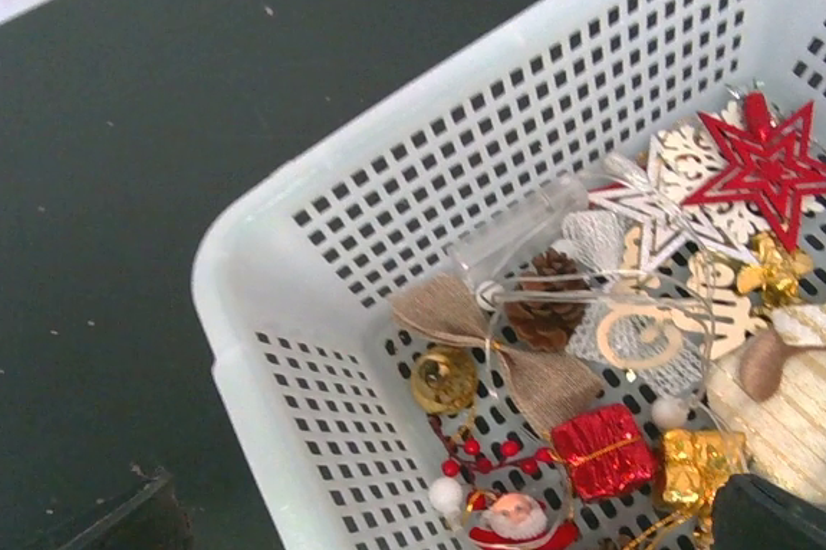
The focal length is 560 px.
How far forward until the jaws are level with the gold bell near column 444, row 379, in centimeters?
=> 16.0
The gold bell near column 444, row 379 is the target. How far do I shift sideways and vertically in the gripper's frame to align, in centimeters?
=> 0.1 left; 7.8 down
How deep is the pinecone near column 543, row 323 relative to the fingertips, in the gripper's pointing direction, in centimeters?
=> 16.9
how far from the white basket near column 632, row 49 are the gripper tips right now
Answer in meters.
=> 0.258
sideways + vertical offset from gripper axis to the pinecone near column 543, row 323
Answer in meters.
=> 0.047 right; 0.052 down
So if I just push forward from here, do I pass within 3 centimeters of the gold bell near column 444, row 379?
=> no
